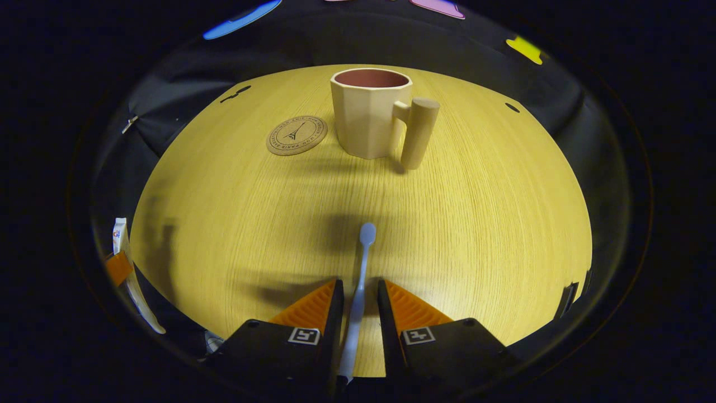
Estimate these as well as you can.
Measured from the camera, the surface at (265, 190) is 18.5 cm away.
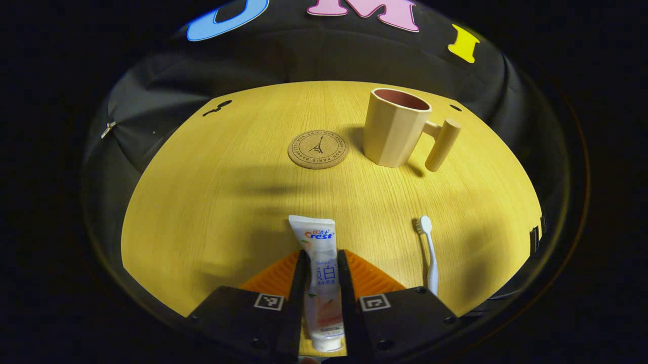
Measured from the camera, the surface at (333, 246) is 13.2 cm away.
